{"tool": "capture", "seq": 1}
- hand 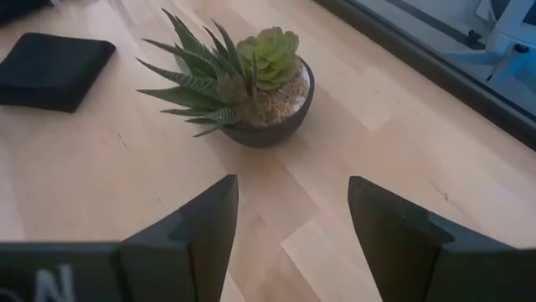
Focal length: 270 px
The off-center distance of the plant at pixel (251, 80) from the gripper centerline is 0.02 m to the left.
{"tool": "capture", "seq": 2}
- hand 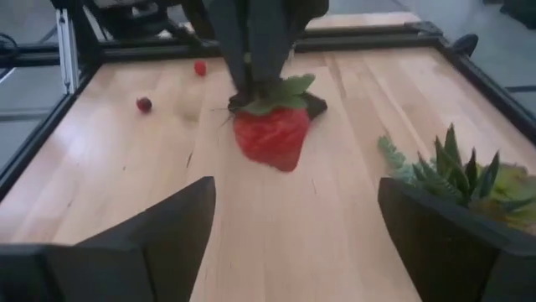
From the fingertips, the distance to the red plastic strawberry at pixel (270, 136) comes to 0.03 m.
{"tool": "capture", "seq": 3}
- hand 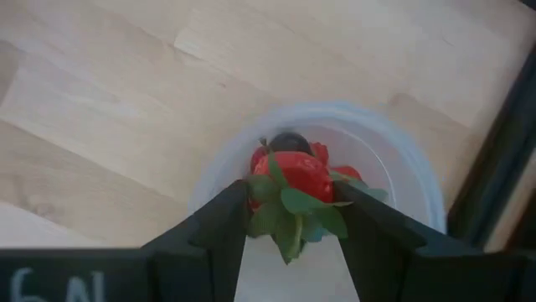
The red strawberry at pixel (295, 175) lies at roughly 0.10 m from the camera.
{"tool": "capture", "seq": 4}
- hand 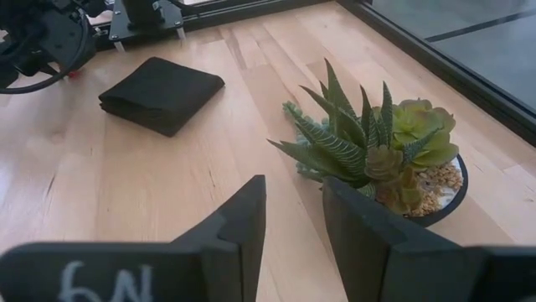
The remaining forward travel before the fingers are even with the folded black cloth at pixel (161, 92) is 0.23 m.
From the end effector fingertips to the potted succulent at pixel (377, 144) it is 0.07 m.
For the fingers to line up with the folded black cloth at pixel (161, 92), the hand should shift 0.14 m to the left.
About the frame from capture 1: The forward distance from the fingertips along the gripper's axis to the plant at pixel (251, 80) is 0.11 m.
